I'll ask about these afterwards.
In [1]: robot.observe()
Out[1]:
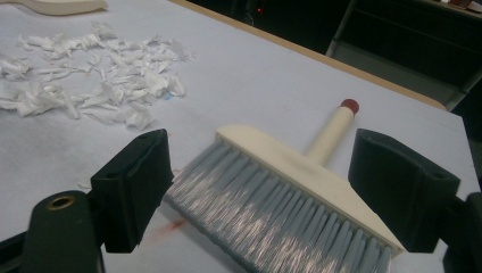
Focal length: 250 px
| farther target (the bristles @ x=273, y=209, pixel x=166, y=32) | pixel x=166, y=32 |
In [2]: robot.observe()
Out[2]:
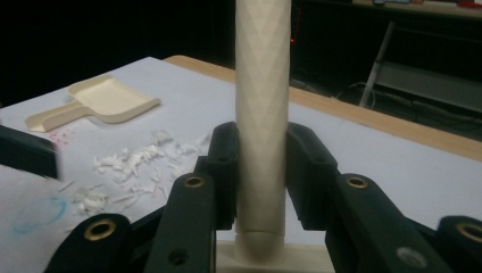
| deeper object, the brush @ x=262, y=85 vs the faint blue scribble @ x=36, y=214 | the faint blue scribble |
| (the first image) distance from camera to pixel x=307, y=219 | 179 mm |
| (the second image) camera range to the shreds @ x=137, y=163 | 333 mm |
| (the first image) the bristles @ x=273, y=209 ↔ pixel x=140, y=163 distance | 127 mm |
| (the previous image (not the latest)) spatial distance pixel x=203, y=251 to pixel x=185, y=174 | 57 mm |
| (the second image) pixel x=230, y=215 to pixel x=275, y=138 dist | 33 mm |
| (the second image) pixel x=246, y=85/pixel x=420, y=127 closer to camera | pixel x=246, y=85 |
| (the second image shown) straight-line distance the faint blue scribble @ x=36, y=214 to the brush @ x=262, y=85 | 311 mm |
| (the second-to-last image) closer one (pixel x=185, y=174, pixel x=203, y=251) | pixel x=203, y=251 |
